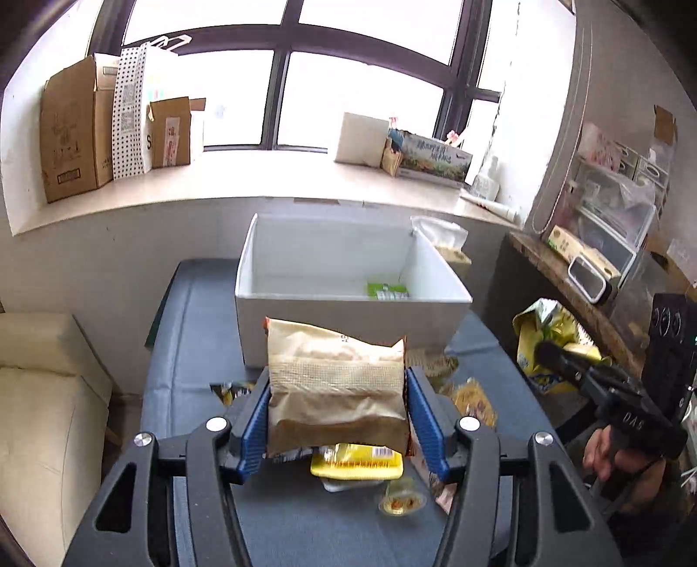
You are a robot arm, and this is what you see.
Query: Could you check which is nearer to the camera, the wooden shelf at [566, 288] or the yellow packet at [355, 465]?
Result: yellow packet
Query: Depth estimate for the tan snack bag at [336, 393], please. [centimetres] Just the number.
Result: 9.6
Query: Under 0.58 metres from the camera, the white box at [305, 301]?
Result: Yes
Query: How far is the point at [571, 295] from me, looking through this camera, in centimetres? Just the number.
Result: 47.3
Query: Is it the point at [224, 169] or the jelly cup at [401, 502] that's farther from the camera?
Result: point at [224, 169]
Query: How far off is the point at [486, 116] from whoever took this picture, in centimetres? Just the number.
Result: 74.7
